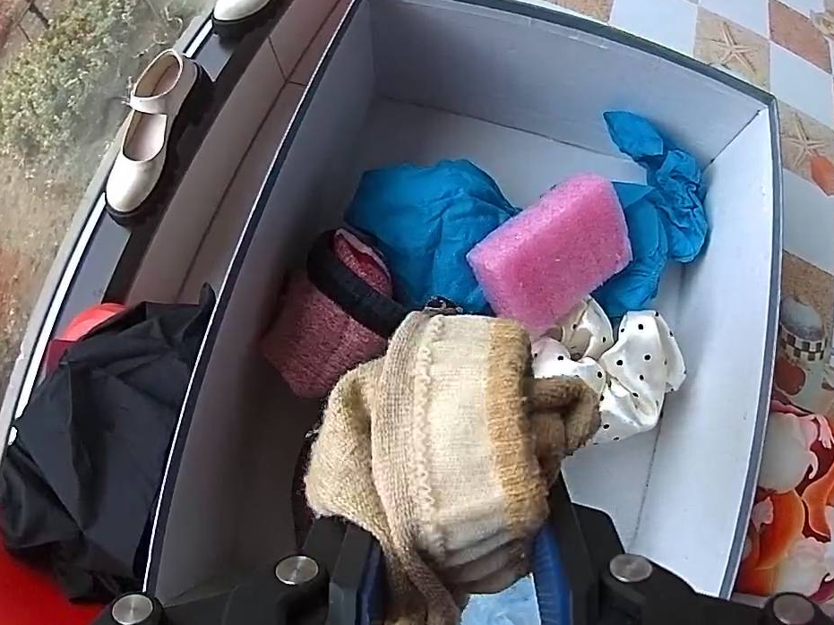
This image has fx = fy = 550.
Is the white scrunchie farther from the left or right edge of the photo?
A: left
B: right
A
Of the right or left border of the picture, which does the pink sponge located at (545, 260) sit nearer to?
A: right
B: left
A
